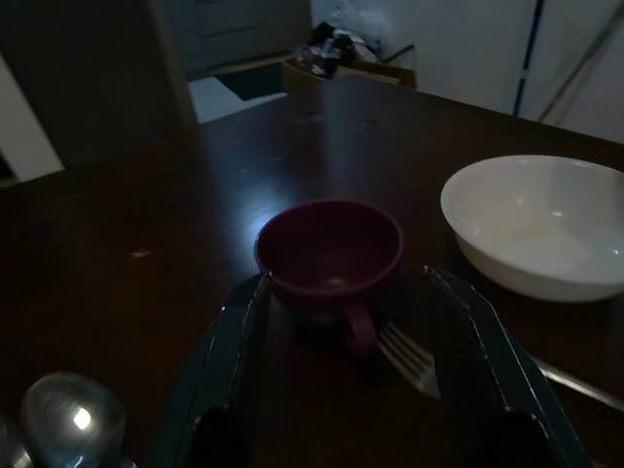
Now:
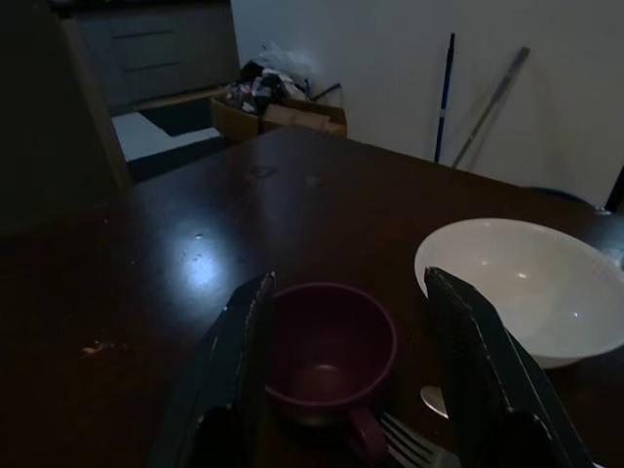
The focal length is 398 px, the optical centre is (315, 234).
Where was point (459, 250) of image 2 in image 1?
[493, 184]
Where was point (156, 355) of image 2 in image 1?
[194, 261]
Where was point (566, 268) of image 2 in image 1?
[611, 207]
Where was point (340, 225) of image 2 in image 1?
[381, 166]
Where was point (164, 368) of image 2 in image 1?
[199, 271]
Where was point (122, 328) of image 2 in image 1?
[169, 238]
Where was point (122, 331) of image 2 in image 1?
[169, 240]
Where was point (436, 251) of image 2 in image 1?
[467, 185]
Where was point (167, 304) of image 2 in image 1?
[209, 223]
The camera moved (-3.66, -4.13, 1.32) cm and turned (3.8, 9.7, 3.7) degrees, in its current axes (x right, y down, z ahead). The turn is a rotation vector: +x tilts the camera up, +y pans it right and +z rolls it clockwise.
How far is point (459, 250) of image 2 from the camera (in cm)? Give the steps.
Same point in image 1: (493, 184)
Lens distortion: small
Without the rotation = (493, 184) rotated by (-3.8, -9.7, -3.7) degrees = (414, 204)
Parallax in y = 204 − 250 = -46 px
Pixels from centre = 204 − 234 = -30 px
Depth = (focal length × move down − pixels from centre × move ahead) / parallax = (398 × (-4.13) − (-30) × 1.32) / (-46) = (-1643.74 − (-39.6)) / (-46) = -1604.14 / (-46) = 34.9 cm
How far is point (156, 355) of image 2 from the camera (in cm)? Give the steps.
Same point in image 1: (194, 261)
Lens distortion: small
Without the rotation = (194, 261) rotated by (-3.8, -9.7, -3.7) degrees = (117, 301)
Parallax in y = 301 − 355 = -54 px
Pixels from centre = 301 − 234 = 67 px
Depth = (focal length × move down − pixels from centre × move ahead) / parallax = (398 × (-4.13) − 67 × 1.32) / (-54) = (-1643.74 − 88.44) / (-54) = -1732.18 / (-54) = 32.1 cm
